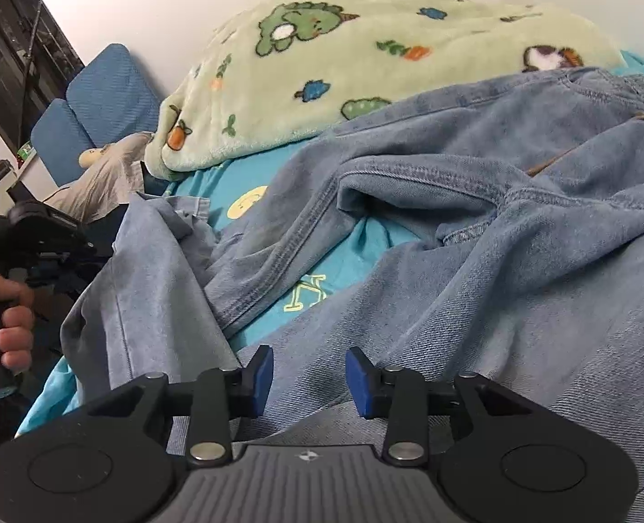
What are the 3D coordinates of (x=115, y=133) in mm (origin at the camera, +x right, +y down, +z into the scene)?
(-774, -495, 1045)

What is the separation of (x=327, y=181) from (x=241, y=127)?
0.315 metres

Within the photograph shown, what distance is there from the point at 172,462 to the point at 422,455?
47 millimetres

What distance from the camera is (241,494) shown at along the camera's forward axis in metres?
0.044

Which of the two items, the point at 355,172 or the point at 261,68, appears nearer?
the point at 355,172

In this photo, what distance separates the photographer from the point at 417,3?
0.484 metres

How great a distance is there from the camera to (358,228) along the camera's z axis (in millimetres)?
278

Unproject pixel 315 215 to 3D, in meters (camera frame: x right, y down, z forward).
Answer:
(-0.005, -0.039, 0.284)

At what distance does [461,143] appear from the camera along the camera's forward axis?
0.987ft

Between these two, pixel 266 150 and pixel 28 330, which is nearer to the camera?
pixel 28 330

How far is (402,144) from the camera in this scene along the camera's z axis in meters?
0.289

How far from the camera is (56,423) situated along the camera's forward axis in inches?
1.96

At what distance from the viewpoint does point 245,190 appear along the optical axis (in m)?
0.462

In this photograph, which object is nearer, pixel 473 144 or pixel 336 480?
pixel 336 480

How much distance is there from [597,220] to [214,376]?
0.212m

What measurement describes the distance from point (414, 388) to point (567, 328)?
0.128 metres

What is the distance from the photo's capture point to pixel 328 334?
196mm

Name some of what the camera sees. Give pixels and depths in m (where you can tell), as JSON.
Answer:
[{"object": "green fleece blanket", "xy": [354, 80], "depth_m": 0.439}, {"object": "turquoise bedsheet", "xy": [259, 189]}, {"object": "jeans", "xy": [468, 230], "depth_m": 0.201}]
